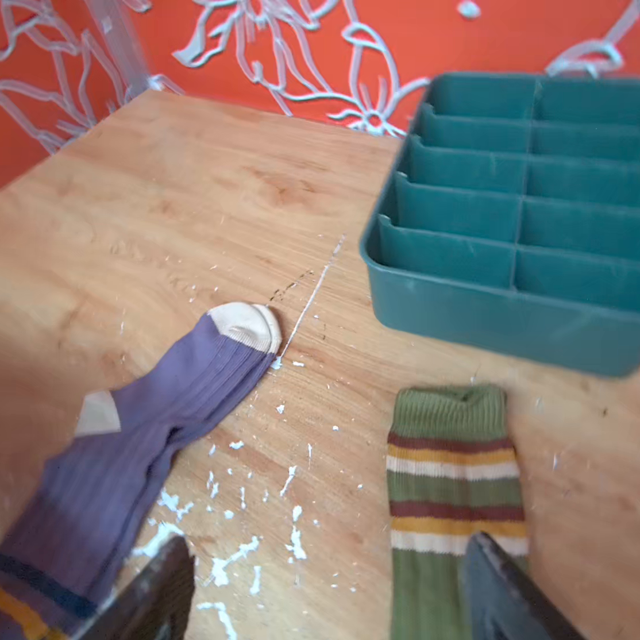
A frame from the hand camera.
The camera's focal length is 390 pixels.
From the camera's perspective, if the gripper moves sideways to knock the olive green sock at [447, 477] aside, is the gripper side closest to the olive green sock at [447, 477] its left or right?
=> right
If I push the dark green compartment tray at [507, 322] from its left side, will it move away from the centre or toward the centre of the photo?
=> away from the centre
